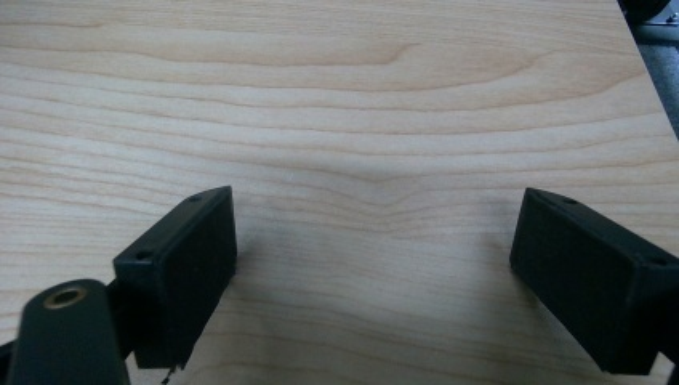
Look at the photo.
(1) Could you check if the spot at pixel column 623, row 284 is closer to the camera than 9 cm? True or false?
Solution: true
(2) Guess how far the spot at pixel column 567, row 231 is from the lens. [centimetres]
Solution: About 7.4 cm.
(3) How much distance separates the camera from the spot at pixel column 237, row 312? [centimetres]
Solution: I'd say 9.9 cm.
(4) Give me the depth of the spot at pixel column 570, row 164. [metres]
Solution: Roughly 0.119 m from the viewpoint.
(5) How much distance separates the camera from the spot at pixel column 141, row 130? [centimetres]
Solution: 12.4 cm.
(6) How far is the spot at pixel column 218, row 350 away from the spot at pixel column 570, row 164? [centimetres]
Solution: 12.7 cm
